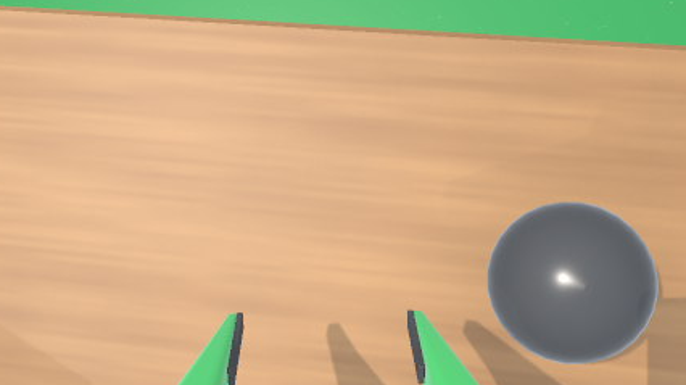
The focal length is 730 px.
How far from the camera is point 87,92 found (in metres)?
0.23

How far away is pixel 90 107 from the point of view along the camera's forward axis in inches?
9.19

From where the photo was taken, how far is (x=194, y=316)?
0.749 feet

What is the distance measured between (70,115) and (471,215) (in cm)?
13.1

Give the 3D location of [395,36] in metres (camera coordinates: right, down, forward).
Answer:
(0.016, -0.048, 0.226)

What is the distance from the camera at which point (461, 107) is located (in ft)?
0.73

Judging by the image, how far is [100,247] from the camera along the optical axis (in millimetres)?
231

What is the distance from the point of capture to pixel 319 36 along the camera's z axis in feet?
0.75

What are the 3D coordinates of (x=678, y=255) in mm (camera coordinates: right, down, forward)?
(97, 18, 217)

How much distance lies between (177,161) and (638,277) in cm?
13.7

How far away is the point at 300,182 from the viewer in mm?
227

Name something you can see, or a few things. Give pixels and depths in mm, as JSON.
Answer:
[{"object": "ball", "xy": [572, 282], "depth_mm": 178}]

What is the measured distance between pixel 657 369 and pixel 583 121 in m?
0.07

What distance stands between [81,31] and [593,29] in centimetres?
95.0

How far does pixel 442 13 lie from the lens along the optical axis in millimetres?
1075
